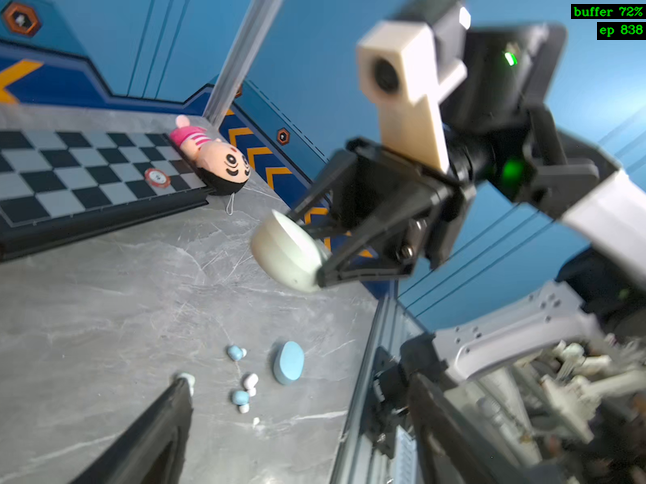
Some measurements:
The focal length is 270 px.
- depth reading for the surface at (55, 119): 42.1 cm
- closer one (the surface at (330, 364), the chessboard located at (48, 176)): the chessboard located at (48, 176)
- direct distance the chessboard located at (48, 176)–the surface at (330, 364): 49.3 cm
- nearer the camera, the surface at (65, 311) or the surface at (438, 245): the surface at (438, 245)
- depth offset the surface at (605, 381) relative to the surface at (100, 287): 75.6 cm
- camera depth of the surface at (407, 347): 49.1 cm
